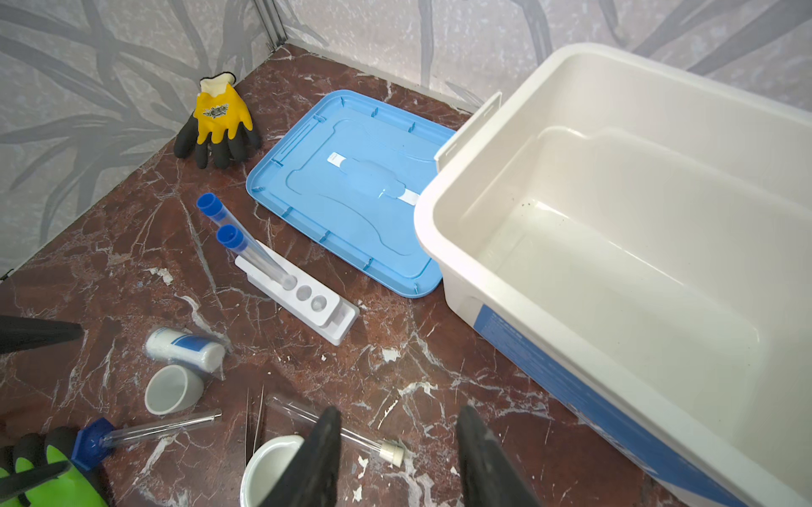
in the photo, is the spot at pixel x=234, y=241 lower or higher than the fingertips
In the photo, the spot at pixel x=234, y=241 appears higher than the fingertips.
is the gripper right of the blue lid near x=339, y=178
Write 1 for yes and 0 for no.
1
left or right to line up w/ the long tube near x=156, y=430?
Left, I think.
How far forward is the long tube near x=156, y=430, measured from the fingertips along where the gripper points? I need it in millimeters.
141 mm or so.
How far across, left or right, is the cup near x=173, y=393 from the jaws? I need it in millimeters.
That's 234 mm to the left.
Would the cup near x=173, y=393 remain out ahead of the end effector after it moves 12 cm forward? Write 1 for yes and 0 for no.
1
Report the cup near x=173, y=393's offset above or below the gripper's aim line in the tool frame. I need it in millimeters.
Shift 174 mm down.
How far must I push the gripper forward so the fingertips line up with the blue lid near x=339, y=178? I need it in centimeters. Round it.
38 cm more.
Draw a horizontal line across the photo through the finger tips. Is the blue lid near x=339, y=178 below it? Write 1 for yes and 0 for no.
0.
